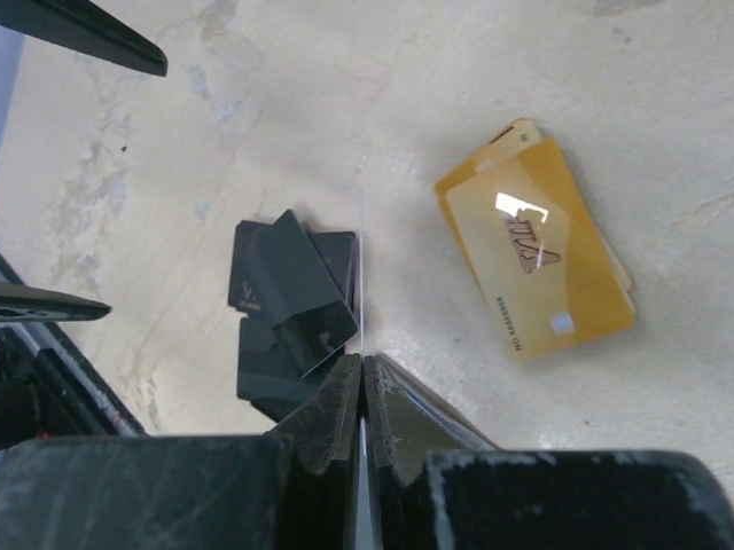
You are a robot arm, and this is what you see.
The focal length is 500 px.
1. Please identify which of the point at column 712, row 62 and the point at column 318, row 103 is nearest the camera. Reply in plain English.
The closer one is the point at column 712, row 62.
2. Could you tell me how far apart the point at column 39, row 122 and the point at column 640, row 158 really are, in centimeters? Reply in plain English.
Somewhere around 53.2 centimetres.
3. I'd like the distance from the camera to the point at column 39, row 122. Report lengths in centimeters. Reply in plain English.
49.1 centimetres from the camera.
